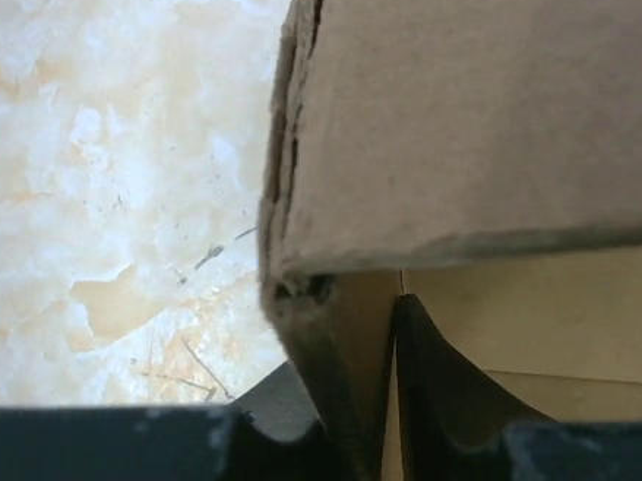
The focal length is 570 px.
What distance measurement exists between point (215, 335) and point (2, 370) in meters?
0.10

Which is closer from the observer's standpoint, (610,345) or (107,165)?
(610,345)

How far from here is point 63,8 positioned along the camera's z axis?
270mm

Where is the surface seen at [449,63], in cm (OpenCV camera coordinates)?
(1.4, -1.9, 6.1)

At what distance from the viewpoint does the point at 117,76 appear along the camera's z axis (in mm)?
260

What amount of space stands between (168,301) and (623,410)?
0.18m

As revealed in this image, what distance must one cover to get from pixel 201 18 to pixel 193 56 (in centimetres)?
1.7

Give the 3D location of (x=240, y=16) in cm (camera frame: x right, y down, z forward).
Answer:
(-3.4, -9.6, 24.9)

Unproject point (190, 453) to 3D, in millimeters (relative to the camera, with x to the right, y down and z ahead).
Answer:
(-7, 12, 34)

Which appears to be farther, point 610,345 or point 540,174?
point 610,345

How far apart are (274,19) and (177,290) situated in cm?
12.1

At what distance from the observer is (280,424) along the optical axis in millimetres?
73

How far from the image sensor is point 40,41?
27.1cm

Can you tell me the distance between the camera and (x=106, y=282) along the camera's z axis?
0.25 m

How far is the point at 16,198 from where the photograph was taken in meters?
0.27

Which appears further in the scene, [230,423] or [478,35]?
[478,35]

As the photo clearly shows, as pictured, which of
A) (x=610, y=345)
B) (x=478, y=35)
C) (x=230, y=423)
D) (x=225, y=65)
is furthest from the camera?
(x=225, y=65)

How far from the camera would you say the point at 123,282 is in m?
0.25

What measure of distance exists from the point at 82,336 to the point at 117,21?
5.48 inches

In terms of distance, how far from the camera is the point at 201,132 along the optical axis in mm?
248

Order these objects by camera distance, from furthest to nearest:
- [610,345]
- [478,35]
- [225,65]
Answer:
[225,65] > [610,345] > [478,35]

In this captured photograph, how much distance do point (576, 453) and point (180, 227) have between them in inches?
8.97

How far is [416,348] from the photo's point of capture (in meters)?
0.11
